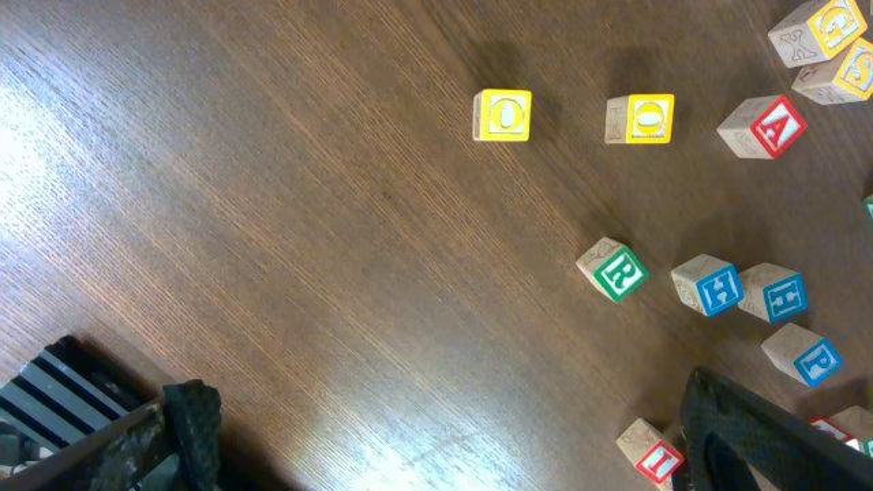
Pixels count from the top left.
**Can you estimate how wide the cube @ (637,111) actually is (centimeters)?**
roughly 4.0 centimeters

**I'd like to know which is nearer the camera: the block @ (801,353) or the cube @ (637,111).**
the cube

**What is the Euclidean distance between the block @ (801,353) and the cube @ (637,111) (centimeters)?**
roughly 22.8 centimeters

